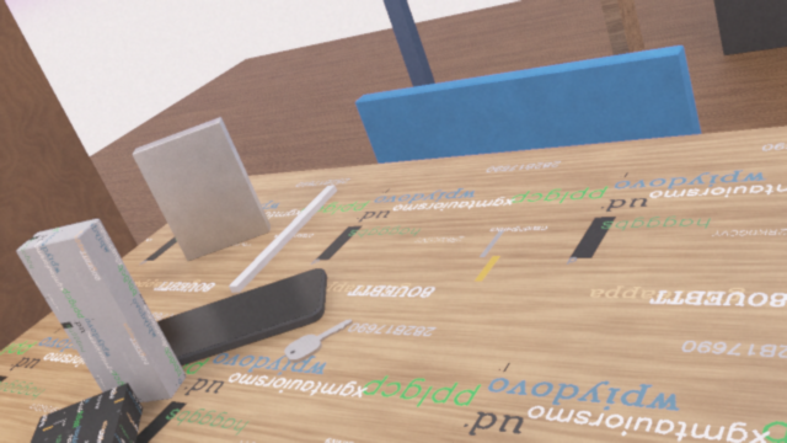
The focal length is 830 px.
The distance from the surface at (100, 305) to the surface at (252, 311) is 121 mm.
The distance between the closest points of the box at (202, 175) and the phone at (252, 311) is 118 mm.
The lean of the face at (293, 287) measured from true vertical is 90°.
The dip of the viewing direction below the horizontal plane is 24°.
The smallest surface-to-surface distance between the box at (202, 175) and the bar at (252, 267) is 26 mm.
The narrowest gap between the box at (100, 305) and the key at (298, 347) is 78 mm.
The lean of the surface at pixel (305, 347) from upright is 88°.
